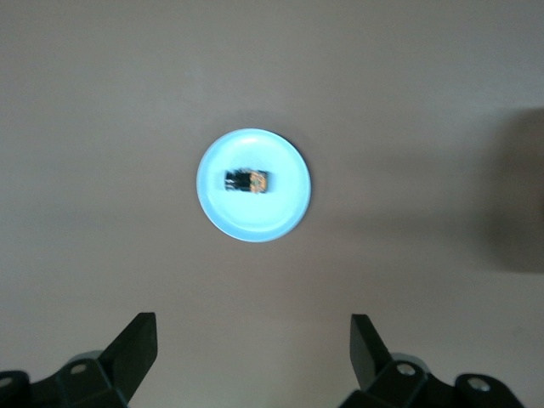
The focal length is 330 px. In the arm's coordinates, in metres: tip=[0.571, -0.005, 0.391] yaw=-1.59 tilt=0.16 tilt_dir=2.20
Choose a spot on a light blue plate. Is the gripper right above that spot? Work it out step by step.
Light blue plate: at (250, 217)
Where the gripper would land: (298, 202)
Gap right in the image ~ -0.082 m
Gap up in the image ~ -0.028 m
Image right, in the arm's axes = (cos(yaw), sin(yaw)) = (cos(-1.59), sin(-1.59)) = (-0.019, -1.000)
Image up, in the arm's axes = (-sin(yaw), cos(yaw)) = (1.000, -0.019)
Move = gap right * image right + gap up * image up = -0.082 * (-0.019, -1.000) + (-0.028) * (1.000, -0.019) = (-0.026, 0.083) m
Goal = tip + move = (0.571, -0.005) + (-0.026, 0.083) = (0.545, 0.078) m
Distance to move = sqrt((-0.026)**2 + 0.083**2) = 0.087 m
Lined up (within 0.02 m)? 0.087 >= 0.02, so no
